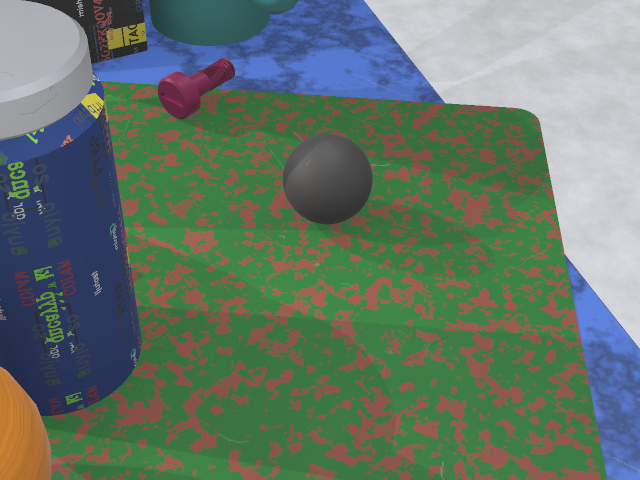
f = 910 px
Taking depth into account, point x=306, y=203 and the bolt located at x=189, y=90 are 10.6 cm apart.
The distance between the lens and the bolt located at x=189, y=90 is 45.5 cm.
Looking at point x=140, y=13 and the ball located at x=327, y=179, the one further back is point x=140, y=13.
